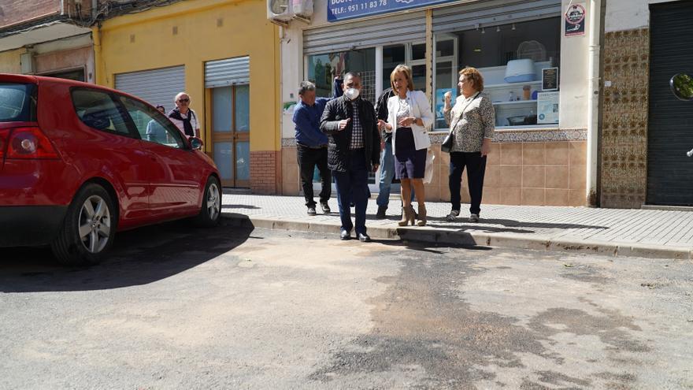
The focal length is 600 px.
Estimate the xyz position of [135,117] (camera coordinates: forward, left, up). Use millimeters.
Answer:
(6414, 2261, 837)

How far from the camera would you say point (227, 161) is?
13.9 meters

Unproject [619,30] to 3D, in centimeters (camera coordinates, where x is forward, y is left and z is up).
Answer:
(887, -405, 244)

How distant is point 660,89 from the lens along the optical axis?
28.7 feet

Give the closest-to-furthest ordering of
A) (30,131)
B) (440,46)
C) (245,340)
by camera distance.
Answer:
(245,340) < (30,131) < (440,46)

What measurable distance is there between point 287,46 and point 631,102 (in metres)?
6.72

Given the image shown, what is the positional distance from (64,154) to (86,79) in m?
12.5

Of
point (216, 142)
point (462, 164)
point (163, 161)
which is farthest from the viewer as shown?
point (216, 142)

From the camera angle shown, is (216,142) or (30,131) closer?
(30,131)

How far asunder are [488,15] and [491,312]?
734 centimetres

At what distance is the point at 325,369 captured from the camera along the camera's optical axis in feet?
9.39

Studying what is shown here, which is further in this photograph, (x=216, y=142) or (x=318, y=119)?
(x=216, y=142)

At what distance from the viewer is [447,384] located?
2.68m

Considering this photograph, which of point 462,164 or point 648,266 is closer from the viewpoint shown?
point 648,266

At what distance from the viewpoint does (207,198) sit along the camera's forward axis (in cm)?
767

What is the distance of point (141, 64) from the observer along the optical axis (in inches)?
588

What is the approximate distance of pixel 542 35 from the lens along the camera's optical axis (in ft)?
31.5

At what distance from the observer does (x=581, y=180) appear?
9258mm

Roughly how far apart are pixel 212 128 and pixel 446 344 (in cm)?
1168

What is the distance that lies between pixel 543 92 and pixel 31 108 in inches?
294

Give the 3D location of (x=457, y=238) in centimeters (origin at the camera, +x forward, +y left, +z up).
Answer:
(659, -122, -48)

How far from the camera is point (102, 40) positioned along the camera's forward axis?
15.7 meters

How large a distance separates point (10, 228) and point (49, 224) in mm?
274
